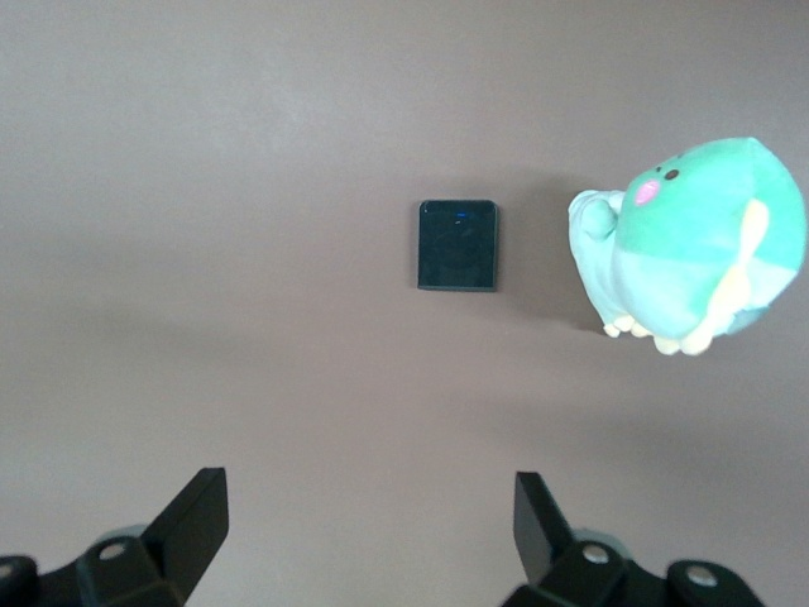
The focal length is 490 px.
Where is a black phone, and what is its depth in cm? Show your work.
Pixel: (456, 228)
Edges: (458, 200), (458, 290)
Apparent size = 290 − 200 = 90 px
Actual size ≈ 8.3 cm
Depth = focal length × actual size / apparent size = 490 × 8.3 / 90 = 45.2 cm
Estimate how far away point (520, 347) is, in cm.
48.0
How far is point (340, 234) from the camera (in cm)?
48.0
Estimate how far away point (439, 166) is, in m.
0.458
